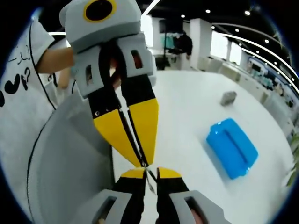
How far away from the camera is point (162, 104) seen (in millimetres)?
395

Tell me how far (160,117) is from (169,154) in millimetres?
139

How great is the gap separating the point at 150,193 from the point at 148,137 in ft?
0.546

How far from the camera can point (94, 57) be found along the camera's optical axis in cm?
6.8

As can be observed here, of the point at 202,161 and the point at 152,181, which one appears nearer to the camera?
the point at 152,181

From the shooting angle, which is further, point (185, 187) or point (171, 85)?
point (171, 85)

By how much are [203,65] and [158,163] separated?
12.417ft

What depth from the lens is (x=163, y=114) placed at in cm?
34.8

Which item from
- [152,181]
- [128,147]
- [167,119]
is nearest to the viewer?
[128,147]

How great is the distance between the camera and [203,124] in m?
0.306

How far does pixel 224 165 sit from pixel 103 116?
29.3 cm

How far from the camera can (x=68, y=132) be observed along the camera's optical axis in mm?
279

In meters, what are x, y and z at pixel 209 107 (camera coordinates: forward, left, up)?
(0.383, -0.269, 0.025)

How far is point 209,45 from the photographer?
2.717m

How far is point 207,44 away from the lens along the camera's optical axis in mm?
2704

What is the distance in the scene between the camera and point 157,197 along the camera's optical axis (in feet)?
0.483

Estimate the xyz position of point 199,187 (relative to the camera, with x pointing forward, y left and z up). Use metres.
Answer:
(0.154, -0.113, -0.170)

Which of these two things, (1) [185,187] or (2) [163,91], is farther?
(2) [163,91]

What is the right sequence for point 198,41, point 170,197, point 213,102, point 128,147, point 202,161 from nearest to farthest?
1. point 170,197
2. point 128,147
3. point 202,161
4. point 213,102
5. point 198,41

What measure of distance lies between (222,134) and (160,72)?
623 millimetres

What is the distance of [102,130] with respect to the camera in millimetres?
72

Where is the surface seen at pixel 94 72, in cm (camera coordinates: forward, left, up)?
(7.0, 4.7, 3.4)

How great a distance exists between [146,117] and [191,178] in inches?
7.99
